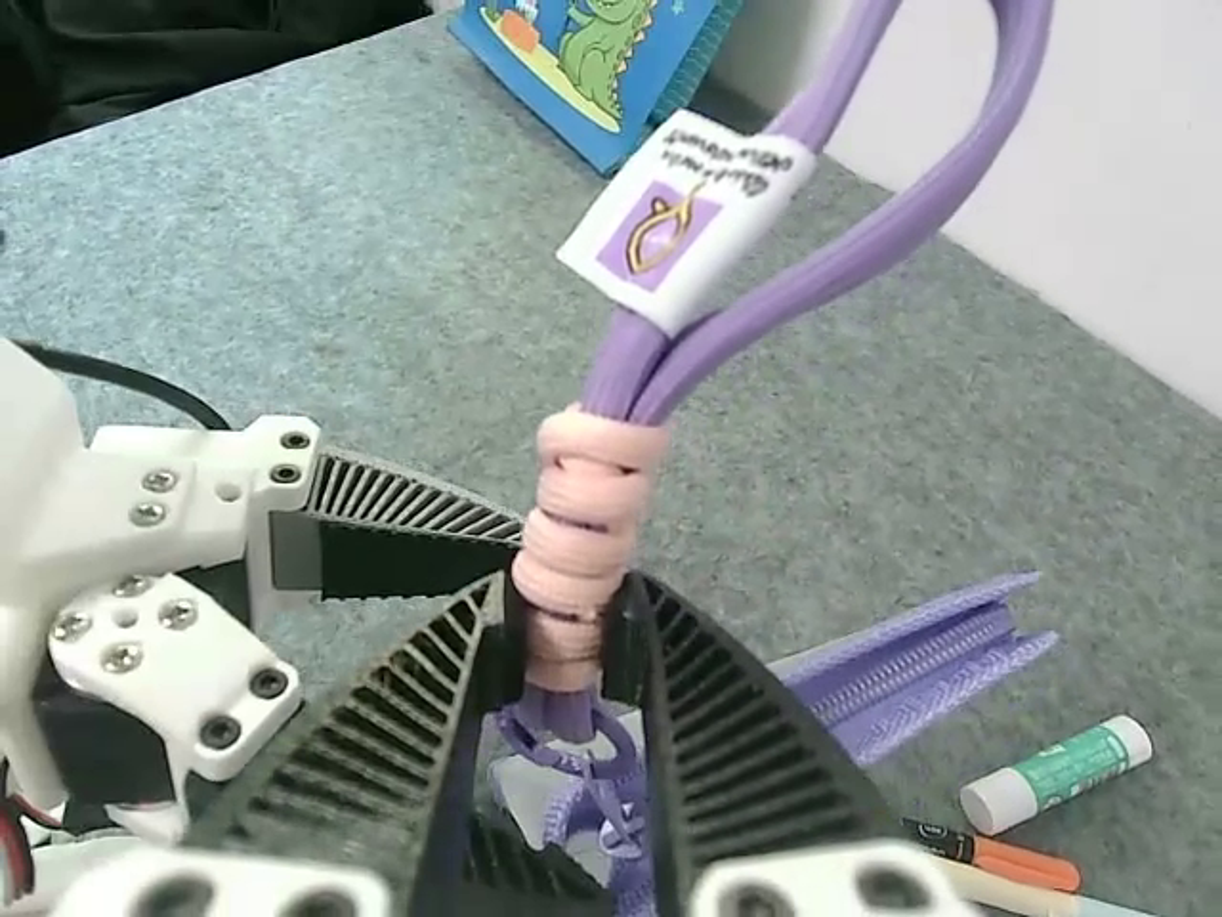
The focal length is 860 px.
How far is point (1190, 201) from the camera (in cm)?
45.1
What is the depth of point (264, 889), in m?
0.07
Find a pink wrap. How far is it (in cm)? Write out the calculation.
Pixel: (573, 554)
Endpoints: (522, 537), (631, 566)
Size in the image = √((631 − 522)² + (566 − 537)²) = 113 px
Physical size ≈ 1.6 cm
Distance = focal length × physical size / size in the image = 860 × 1.6 / 113 = 12.2 cm
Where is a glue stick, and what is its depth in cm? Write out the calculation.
Pixel: (1060, 772)
Endpoints: (964, 818), (1146, 733)
Size in the image = √((1146 − 964)² + (818 − 733)²) = 201 px
Physical size ≈ 8.6 cm
Distance = focal length × physical size / size in the image = 860 × 8.6 / 201 = 36.8 cm
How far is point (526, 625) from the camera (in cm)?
12.4
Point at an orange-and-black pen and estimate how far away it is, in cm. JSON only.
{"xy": [993, 853], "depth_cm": 33.7}
